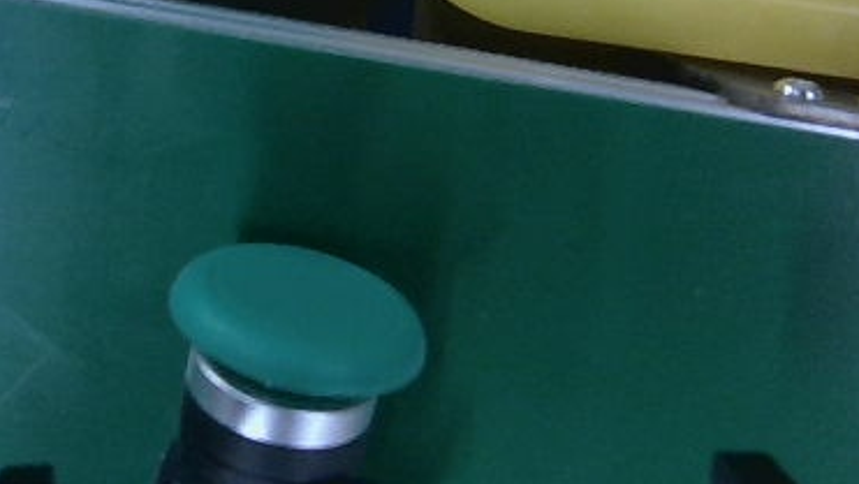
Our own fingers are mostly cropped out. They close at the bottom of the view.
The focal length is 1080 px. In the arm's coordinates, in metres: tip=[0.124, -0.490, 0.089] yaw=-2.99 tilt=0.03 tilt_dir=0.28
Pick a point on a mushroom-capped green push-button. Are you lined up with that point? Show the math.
Mushroom-capped green push-button: at (299, 320)
Spot straight below the gripper: (374, 466)
Error right in the image: about -0.011 m
Error up in the image: about 0.024 m
Image right, in the arm's axes = (cos(yaw), sin(yaw)) = (cos(-2.99), sin(-2.99)) = (-0.989, -0.151)
Image up, in the arm's axes = (-sin(yaw), cos(yaw)) = (0.151, -0.989)
Move = error right * image right + error up * image up = -0.011 * (-0.989, -0.151) + 0.024 * (0.151, -0.989) = (0.015, -0.022) m
Target = tip + move = (0.124, -0.490) + (0.015, -0.022) = (0.139, -0.512) m
Length of the move = sqrt(0.015^2 + (-0.022)^2) = 0.027 m
Lined up (within 0.02 m)? 0.027 >= 0.02, so no
